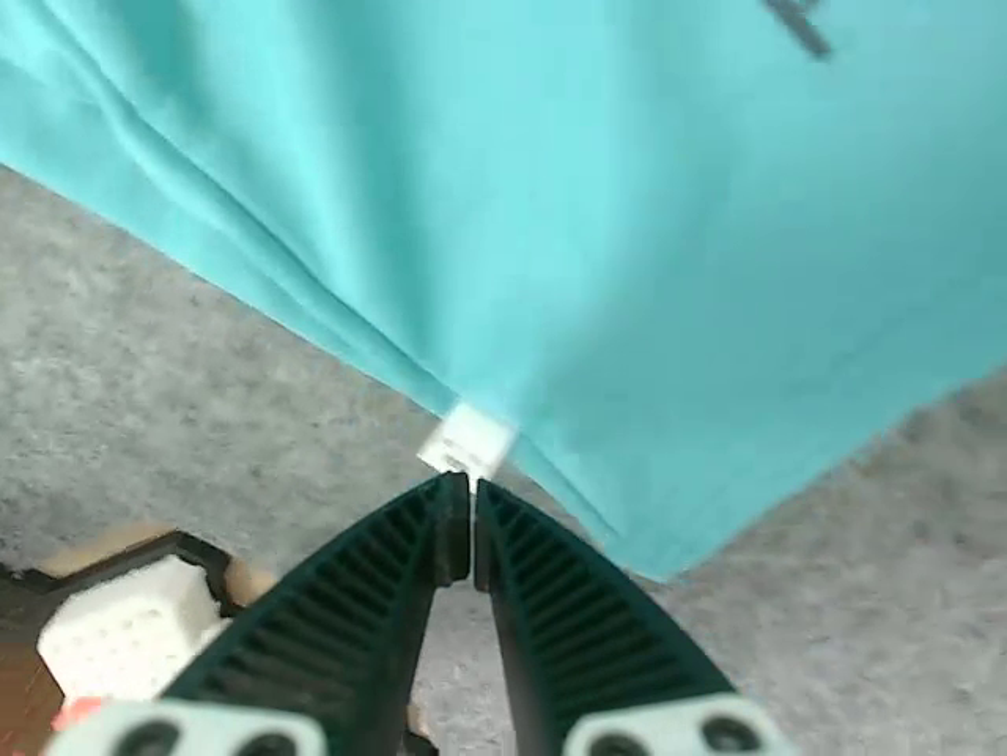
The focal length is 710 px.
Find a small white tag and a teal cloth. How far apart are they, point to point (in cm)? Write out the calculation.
Small white tag: at (469, 441), depth ≈ 15.7 cm
Teal cloth: at (689, 248), depth ≈ 13.7 cm
Gap in the image plane ≈ 5.9 cm
Depth gap = 15.7 - 13.7 = 2.0 cm
Distance = sqrt(gap in the image plane^2 + depth gap^2) = sqrt(5.9^2 + 2.0^2) = 6.2 cm
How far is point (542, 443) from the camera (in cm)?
16.6
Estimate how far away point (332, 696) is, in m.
0.080
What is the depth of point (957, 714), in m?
0.201
